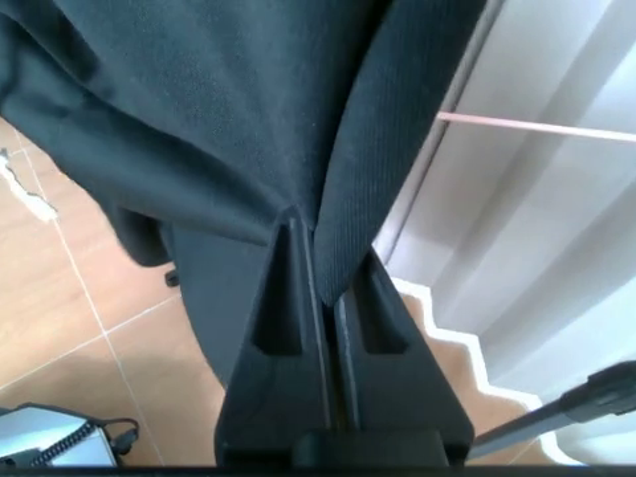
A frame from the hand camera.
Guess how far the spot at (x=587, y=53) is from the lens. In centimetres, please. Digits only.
62.7
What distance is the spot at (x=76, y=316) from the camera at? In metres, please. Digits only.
1.126
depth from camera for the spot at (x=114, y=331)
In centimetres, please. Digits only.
111.9
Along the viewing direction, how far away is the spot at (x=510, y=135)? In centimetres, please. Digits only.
79.0
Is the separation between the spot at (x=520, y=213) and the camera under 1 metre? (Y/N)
Y
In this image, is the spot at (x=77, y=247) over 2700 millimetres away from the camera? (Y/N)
N
